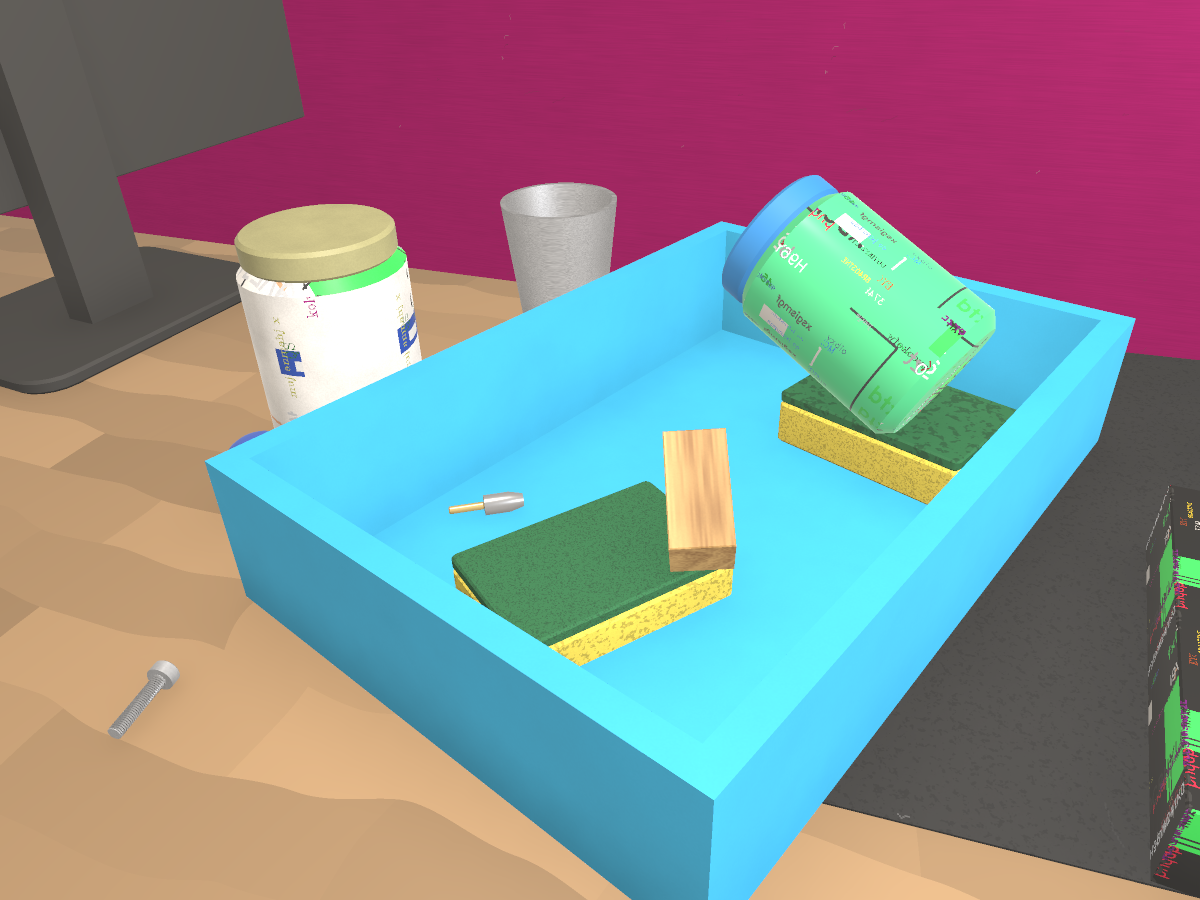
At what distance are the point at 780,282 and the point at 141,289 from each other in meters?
0.512

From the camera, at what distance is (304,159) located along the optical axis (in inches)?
40.44

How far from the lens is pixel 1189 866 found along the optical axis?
0.287m

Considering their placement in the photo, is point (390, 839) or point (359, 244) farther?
point (359, 244)

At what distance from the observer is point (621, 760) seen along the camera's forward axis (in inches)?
10.38

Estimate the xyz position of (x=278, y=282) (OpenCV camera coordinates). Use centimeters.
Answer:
(-15.5, -8.1, 44.4)

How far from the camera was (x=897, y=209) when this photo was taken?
2.688ft

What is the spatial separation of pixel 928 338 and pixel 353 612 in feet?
0.889

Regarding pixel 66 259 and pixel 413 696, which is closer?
pixel 413 696

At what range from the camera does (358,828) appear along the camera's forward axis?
32.3 cm

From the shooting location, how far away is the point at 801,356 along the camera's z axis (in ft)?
1.479

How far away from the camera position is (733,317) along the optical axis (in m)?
0.637

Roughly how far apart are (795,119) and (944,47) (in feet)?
0.429

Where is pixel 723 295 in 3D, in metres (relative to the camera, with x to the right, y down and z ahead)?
(0.085, -0.107, 0.635)

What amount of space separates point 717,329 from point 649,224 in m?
0.306

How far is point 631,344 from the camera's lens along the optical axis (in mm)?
572

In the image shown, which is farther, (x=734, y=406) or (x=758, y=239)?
(x=734, y=406)
